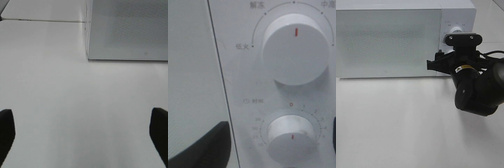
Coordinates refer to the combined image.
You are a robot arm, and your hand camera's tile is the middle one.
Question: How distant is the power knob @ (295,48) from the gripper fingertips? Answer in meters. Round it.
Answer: 0.06 meters.

